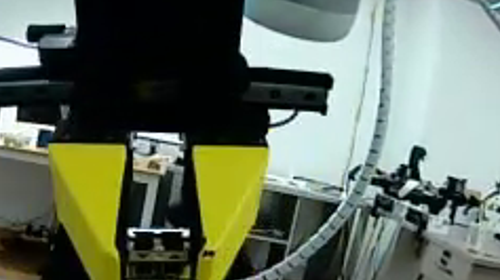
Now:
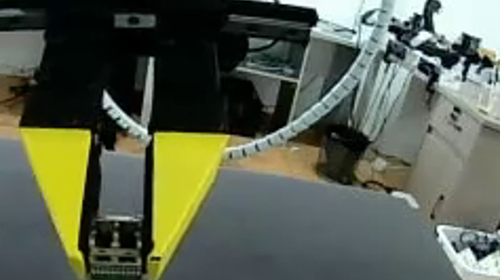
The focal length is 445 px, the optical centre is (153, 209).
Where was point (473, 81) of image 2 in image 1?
[461, 223]
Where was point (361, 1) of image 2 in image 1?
[349, 157]
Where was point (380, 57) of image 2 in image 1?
[368, 212]
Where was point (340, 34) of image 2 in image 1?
[328, 193]
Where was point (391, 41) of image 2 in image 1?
[378, 194]
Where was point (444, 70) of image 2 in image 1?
[431, 216]
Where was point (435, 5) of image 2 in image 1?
[420, 152]
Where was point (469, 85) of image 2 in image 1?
[457, 228]
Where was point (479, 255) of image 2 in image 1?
out of view
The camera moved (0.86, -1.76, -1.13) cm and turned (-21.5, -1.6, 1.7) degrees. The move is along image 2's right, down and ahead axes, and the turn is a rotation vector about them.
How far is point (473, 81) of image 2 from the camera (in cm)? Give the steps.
Same point in image 1: (461, 223)
Lens distortion: too large to triangulate
Depth by eye ≈ 168.4 cm
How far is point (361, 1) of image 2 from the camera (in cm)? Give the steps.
Same point in image 1: (349, 157)
Lens distortion: too large to triangulate
Depth by eye ≈ 242.3 cm
